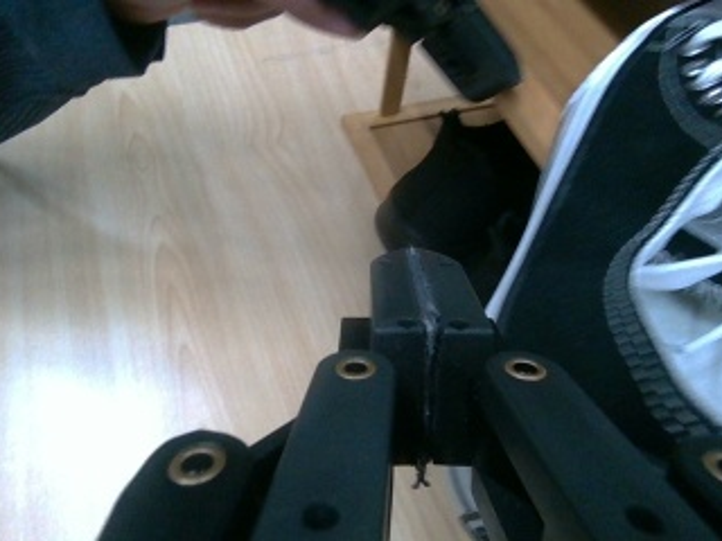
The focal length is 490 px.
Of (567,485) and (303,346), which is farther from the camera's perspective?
(303,346)

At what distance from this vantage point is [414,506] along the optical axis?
30.5 centimetres

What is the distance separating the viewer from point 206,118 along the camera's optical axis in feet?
1.512

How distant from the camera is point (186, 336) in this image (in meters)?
0.348

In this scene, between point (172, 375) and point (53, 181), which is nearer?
point (172, 375)

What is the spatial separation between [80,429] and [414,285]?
0.972ft

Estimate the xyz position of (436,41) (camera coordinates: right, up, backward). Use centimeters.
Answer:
(3.0, 9.2, -19.5)

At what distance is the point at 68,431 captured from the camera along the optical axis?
30.8 centimetres

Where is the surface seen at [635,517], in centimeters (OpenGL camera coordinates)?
(2.8, -2.5, -5.0)

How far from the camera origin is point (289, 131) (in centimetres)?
46.2

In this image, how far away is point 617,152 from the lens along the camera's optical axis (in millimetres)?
176

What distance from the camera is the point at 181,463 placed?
59 mm

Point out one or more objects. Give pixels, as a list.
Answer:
- sneaker (608, 260)

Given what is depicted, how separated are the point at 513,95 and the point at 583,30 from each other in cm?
8.0

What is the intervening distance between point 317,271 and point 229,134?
0.169 m

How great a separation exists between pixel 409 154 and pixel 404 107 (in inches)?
2.30

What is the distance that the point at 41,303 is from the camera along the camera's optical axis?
1.152ft

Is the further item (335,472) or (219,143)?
(219,143)
